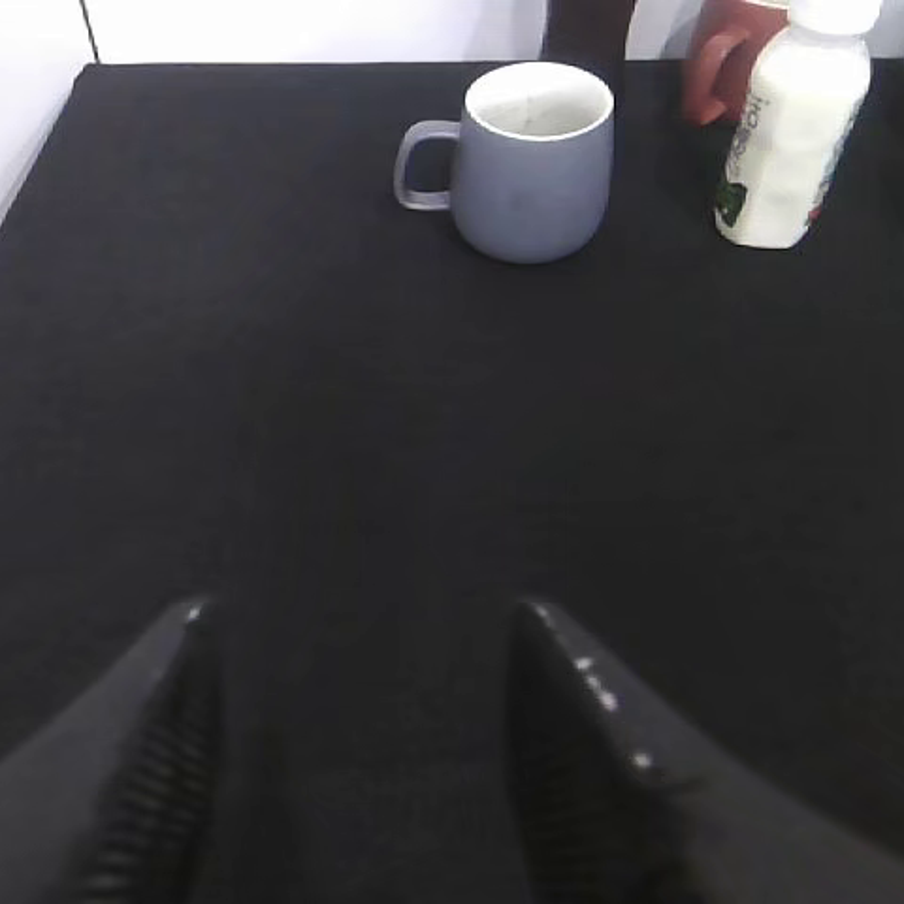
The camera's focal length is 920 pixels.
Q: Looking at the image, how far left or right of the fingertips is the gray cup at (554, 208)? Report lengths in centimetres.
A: 10.9 cm to the right
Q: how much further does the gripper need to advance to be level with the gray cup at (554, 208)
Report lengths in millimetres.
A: approx. 406 mm
